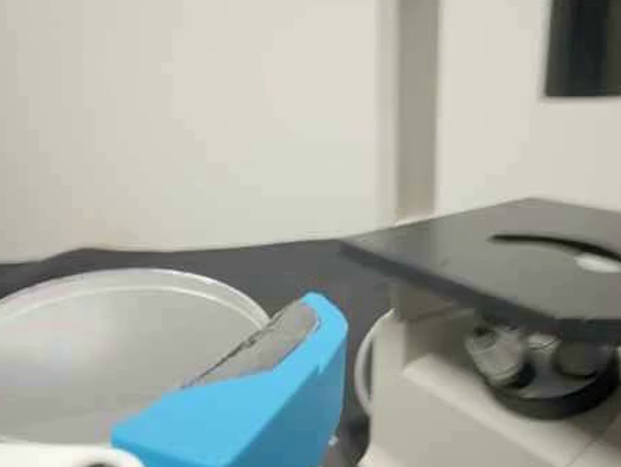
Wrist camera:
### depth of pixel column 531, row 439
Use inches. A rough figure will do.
That's 12 in.

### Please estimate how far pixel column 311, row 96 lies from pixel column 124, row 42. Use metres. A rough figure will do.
About 0.30 m.

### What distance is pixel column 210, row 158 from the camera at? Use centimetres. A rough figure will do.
It's 101 cm away.

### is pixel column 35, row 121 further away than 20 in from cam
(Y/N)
Y

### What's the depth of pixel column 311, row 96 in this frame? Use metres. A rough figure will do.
Maybe 0.99 m.

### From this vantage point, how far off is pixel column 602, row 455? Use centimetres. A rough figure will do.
I'd say 29 cm.

